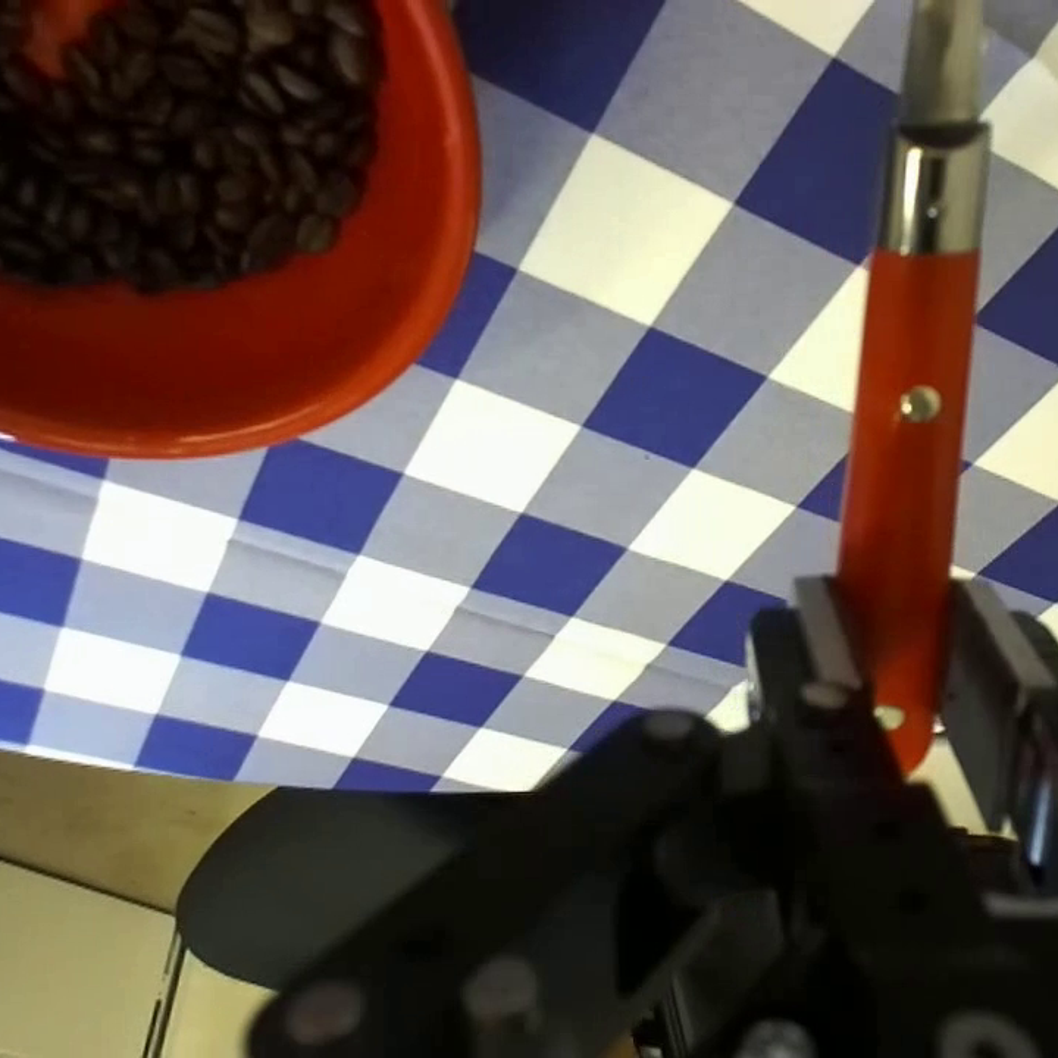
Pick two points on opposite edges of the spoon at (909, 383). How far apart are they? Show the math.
Actual size ≈ 1.5 cm
Edges: (857, 379), (967, 389)
Apparent size = √((967 - 857)² + (389 - 379)²) = 110 px
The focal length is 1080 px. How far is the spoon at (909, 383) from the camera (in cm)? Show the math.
Distance from the camera = focal length · actual size / apparent size = 1080 · 1.5 / 110 = 14.7 cm
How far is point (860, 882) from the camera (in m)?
0.091
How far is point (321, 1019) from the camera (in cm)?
7.9
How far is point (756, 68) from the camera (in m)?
0.248
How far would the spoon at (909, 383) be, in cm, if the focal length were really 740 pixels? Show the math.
Distance from the camera = focal length · actual size / apparent size = 740 · 1.5 / 110 = 10.1 cm
